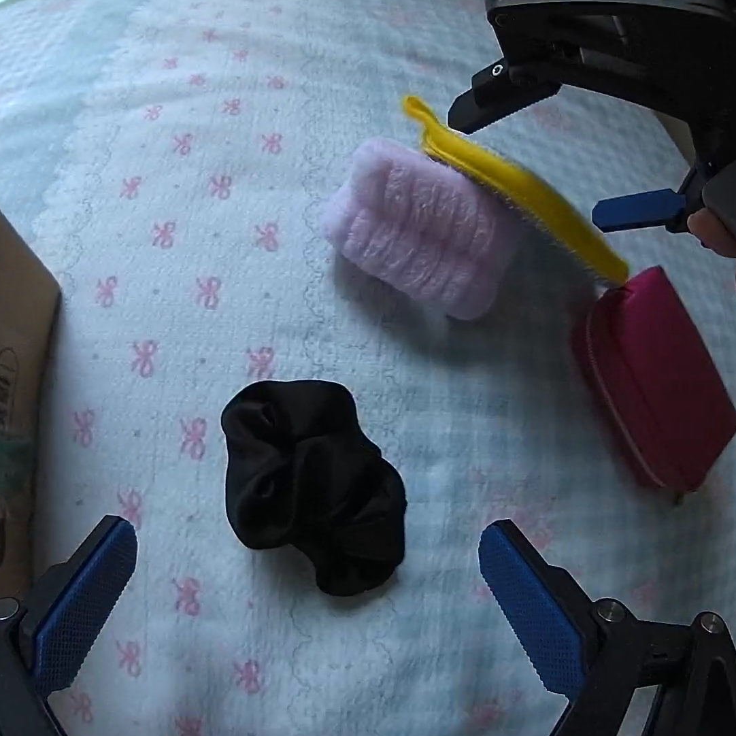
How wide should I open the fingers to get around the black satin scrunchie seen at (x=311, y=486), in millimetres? 54 millimetres.
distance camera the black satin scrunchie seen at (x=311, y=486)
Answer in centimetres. 11.3 centimetres.
